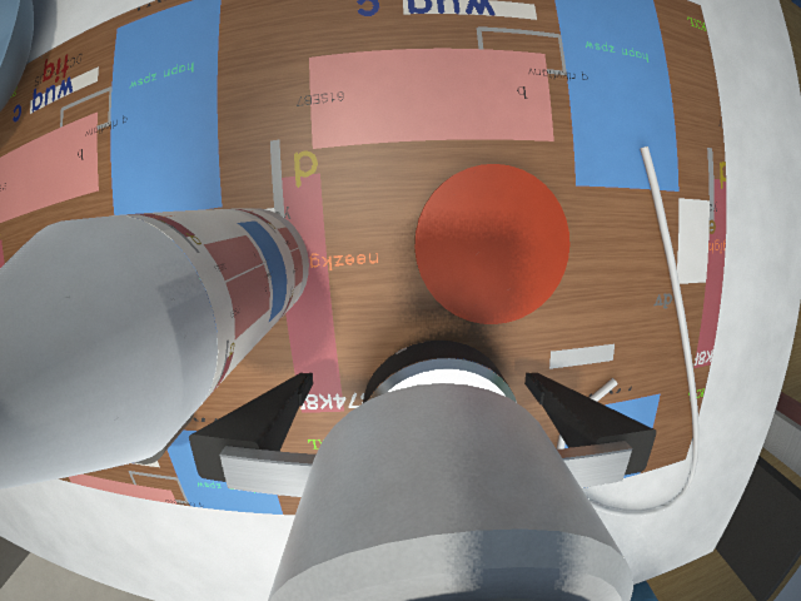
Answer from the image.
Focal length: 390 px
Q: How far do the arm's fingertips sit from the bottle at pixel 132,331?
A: 5.2 inches.
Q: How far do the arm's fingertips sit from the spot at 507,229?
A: 3.5 inches.
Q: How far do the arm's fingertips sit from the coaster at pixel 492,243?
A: 3.2 inches.
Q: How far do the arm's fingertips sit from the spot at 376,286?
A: 2.3 inches.
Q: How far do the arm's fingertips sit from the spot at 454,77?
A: 6.1 inches.
